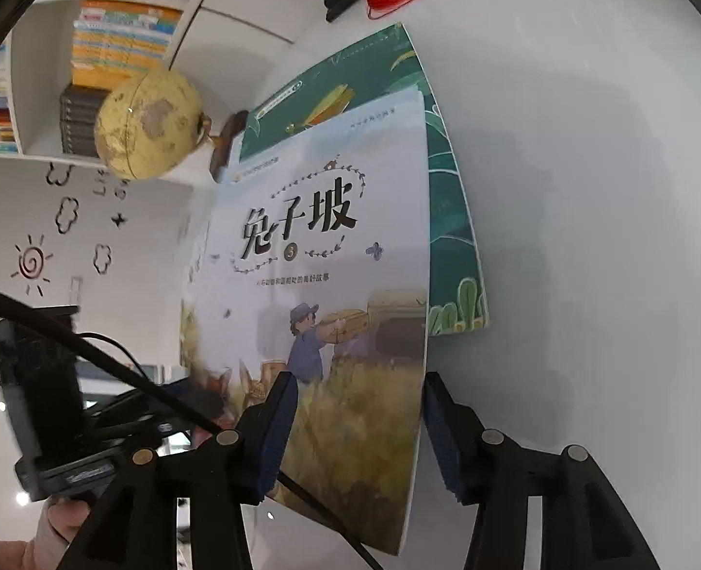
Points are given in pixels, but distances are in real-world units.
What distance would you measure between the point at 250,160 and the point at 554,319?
0.225 metres

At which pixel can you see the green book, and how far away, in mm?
(448, 201), 113 mm

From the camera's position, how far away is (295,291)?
146 millimetres

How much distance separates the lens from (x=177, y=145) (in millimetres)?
359

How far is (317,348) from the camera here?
0.429ft

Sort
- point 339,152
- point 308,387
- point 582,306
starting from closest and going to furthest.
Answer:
point 582,306 < point 308,387 < point 339,152

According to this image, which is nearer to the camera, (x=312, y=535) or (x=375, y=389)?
(x=375, y=389)

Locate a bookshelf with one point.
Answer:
(107, 46)

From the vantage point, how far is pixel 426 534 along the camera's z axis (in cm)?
10.3

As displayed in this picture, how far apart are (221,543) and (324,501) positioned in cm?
8.4

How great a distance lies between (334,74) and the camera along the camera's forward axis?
0.179 meters

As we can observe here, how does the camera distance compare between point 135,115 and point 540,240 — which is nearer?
point 540,240

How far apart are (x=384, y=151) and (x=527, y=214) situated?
7.1 cm

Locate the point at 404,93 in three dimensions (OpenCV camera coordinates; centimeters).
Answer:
(2.9, -10.5, 13.7)

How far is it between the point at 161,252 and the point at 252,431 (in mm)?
1890

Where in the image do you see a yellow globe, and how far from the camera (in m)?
(149, 123), 0.299 m

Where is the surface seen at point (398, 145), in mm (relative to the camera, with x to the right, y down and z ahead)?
(22, -66, 128)

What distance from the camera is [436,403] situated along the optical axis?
0.086m

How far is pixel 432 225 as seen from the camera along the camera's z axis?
112 mm

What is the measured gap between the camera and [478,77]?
0.383 feet
